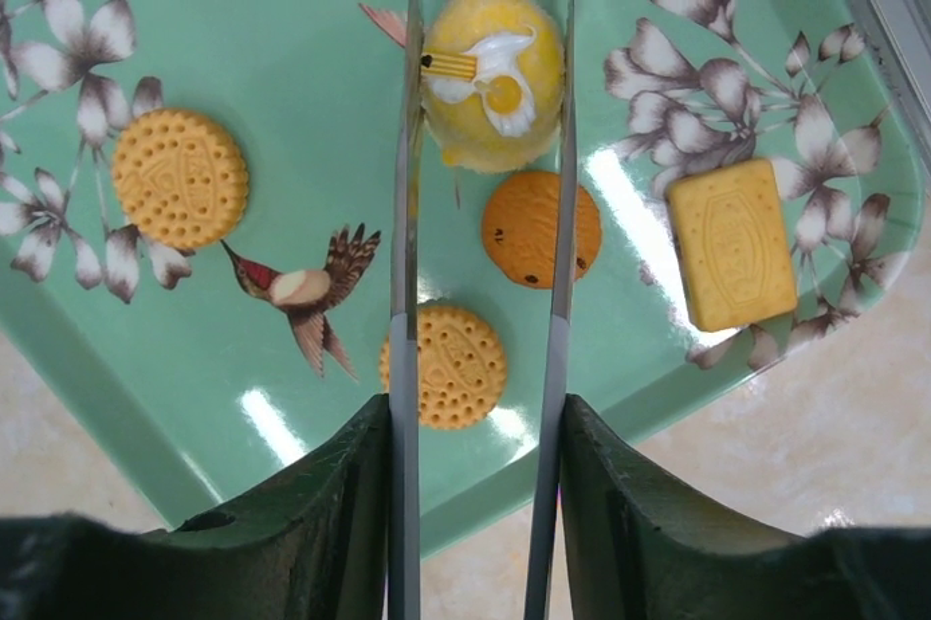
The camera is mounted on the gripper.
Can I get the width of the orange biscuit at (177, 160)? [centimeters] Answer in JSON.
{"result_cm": 4.9}
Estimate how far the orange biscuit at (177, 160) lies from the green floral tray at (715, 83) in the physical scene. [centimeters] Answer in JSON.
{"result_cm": 19.0}
